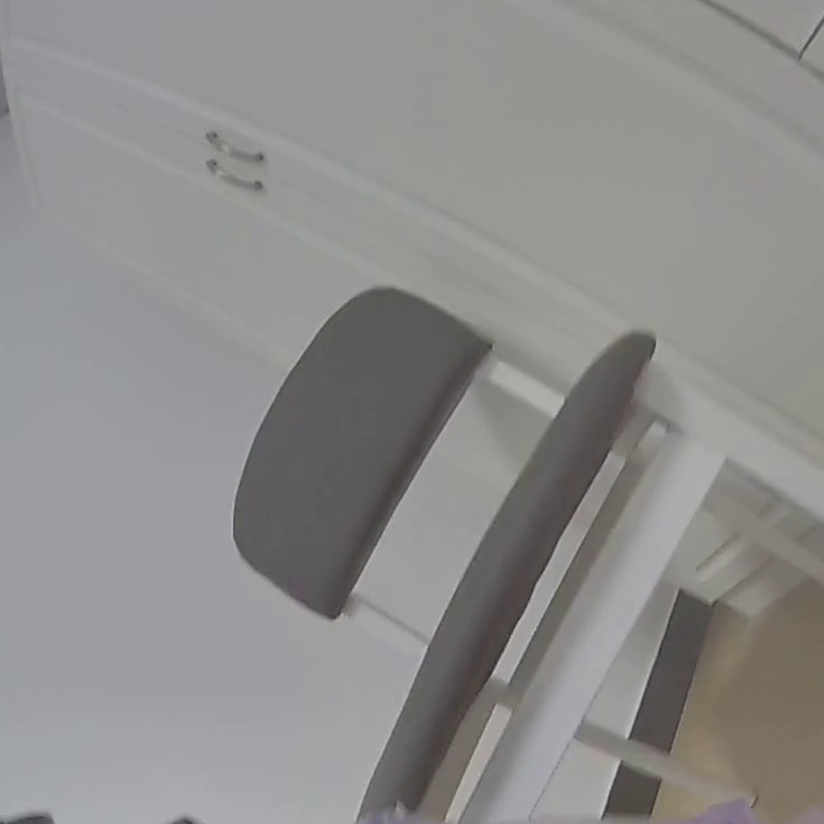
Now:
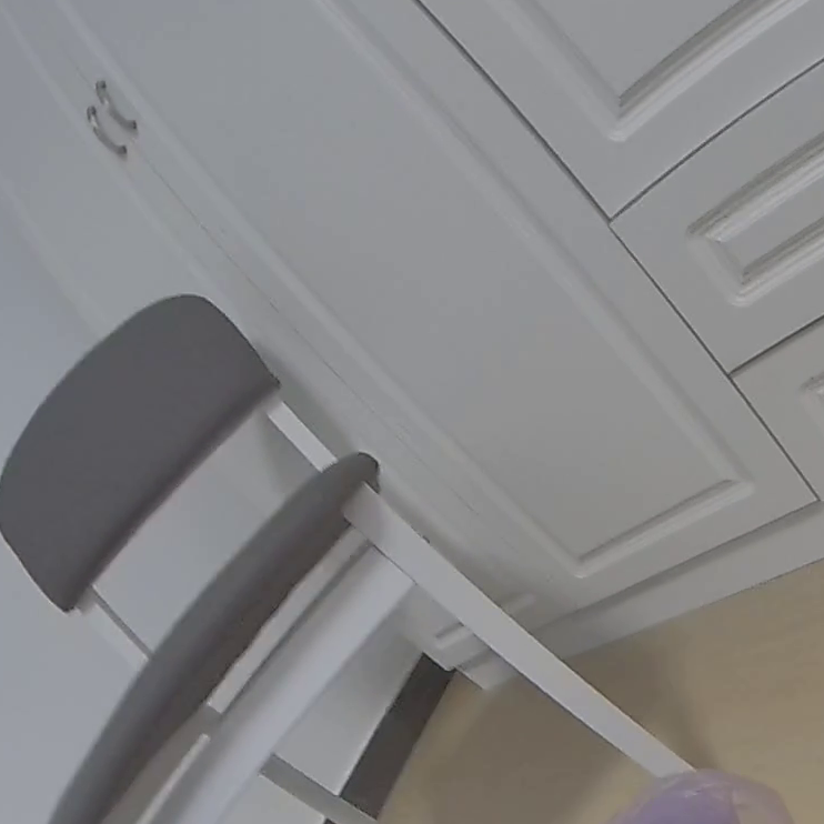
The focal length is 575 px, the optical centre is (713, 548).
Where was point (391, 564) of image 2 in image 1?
[698, 449]
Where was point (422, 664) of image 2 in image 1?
[681, 603]
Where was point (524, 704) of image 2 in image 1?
[802, 618]
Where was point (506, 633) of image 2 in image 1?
out of view
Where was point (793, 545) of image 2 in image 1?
out of view
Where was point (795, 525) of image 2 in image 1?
out of view
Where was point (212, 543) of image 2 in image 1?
[457, 530]
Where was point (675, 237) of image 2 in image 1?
out of view
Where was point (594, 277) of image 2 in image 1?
[799, 122]
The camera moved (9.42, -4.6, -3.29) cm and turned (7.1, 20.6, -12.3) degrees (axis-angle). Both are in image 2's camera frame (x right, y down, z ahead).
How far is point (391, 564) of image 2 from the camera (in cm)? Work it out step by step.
In image 1: (698, 449)
Lens distortion: too large to triangulate
Estimated depth ≈ 35.2 cm
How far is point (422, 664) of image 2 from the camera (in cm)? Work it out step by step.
In image 1: (681, 603)
Lens distortion: too large to triangulate
Estimated depth ≈ 119.7 cm
